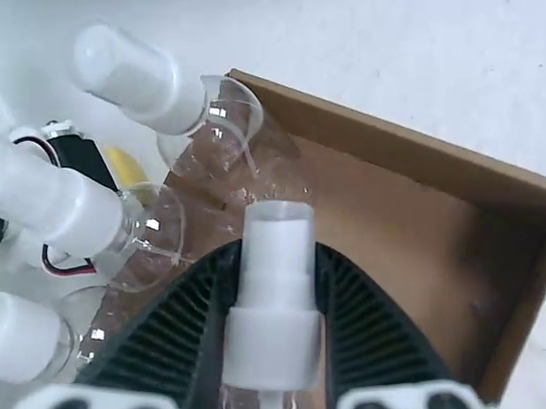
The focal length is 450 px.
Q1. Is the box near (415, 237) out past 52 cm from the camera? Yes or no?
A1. No.

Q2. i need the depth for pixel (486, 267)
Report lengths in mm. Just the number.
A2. 207

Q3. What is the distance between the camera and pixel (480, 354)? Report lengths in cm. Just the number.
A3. 19.7

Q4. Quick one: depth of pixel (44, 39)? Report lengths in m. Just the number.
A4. 0.368

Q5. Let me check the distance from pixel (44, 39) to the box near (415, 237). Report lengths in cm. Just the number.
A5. 32.5

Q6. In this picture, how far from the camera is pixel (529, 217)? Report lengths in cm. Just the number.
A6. 19.4

